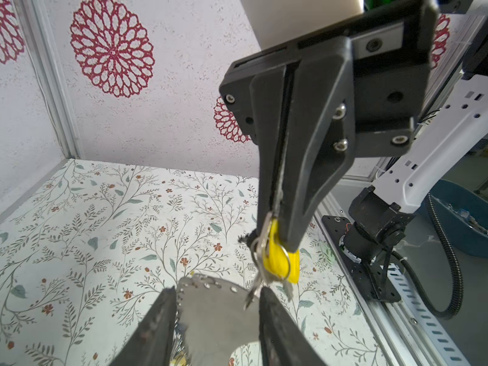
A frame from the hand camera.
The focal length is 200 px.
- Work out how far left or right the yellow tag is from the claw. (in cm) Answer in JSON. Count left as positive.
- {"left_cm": -2.4}
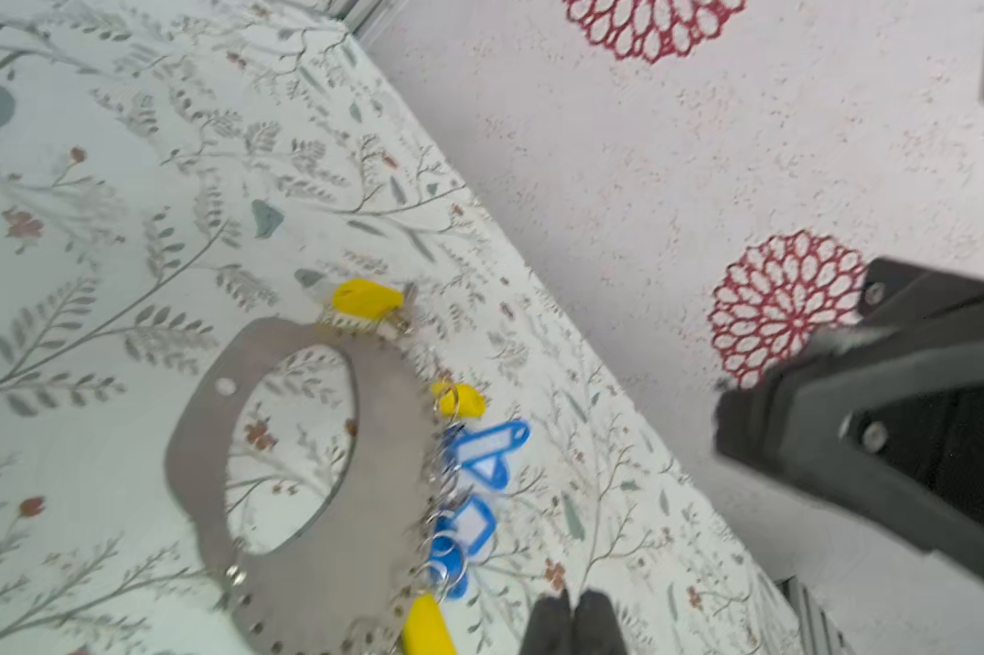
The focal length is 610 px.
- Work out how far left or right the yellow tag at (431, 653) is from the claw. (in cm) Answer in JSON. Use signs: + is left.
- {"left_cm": 5.4}
